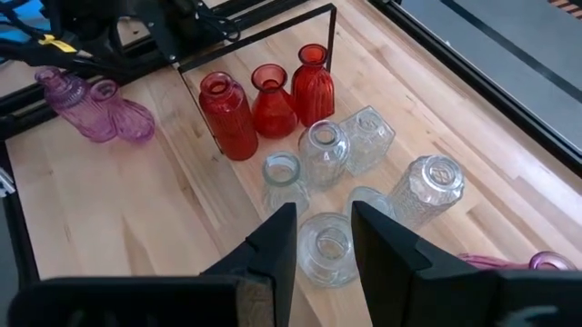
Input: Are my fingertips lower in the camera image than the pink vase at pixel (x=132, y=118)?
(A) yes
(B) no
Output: A
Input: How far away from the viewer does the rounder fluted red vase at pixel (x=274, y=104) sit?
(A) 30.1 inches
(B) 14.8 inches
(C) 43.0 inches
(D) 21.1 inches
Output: B
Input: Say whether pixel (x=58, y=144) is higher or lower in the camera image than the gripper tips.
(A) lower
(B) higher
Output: B
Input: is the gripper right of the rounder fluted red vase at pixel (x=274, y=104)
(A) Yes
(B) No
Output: A
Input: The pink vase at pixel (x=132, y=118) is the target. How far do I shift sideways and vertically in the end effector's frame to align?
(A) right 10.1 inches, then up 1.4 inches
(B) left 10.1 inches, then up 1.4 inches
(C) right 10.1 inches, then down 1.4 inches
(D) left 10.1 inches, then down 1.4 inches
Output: D
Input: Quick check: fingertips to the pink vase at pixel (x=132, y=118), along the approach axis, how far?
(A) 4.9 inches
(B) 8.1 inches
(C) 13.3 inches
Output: C
